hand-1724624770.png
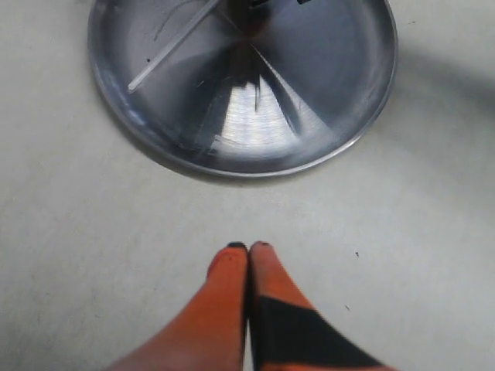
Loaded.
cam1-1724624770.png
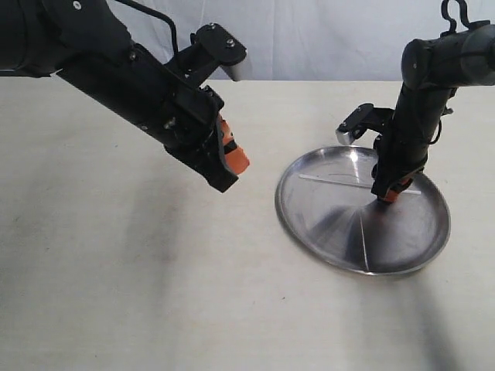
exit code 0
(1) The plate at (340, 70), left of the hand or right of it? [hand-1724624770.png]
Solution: right
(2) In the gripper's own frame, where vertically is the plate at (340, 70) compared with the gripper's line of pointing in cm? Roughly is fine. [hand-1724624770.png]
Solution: up 4 centimetres
